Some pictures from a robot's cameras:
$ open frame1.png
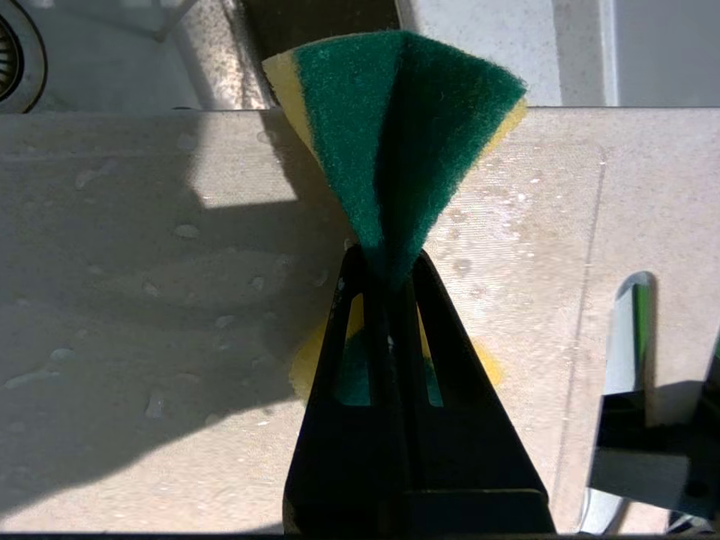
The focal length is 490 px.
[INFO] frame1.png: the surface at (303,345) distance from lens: 153 mm
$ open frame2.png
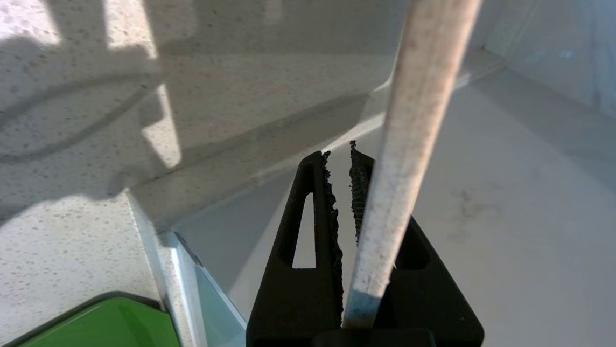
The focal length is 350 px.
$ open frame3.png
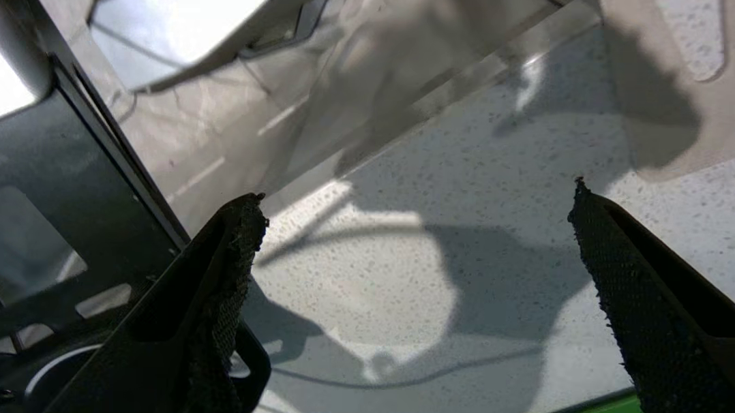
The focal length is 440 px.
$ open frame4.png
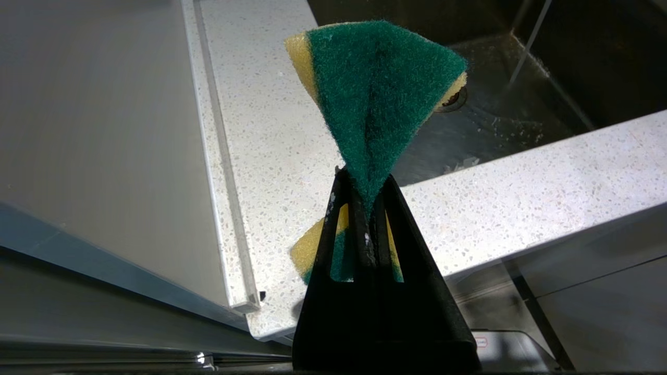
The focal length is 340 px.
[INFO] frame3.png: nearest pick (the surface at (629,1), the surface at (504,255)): The surface at (629,1)
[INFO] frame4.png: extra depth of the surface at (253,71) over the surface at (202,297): 214 mm
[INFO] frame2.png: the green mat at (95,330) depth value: 326 mm
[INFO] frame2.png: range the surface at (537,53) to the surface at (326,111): 430 mm
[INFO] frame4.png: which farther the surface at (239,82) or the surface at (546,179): The surface at (239,82)
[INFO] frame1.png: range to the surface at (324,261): 144 mm
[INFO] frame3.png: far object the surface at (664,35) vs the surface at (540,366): The surface at (540,366)
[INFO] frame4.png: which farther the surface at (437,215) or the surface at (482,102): The surface at (482,102)
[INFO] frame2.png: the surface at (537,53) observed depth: 581 mm
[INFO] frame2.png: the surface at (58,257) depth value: 272 mm
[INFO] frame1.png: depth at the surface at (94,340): 136 mm
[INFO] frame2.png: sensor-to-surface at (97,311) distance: 319 mm
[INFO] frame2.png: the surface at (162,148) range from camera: 280 mm
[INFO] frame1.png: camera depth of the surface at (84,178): 120 mm
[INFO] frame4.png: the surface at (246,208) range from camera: 353 mm
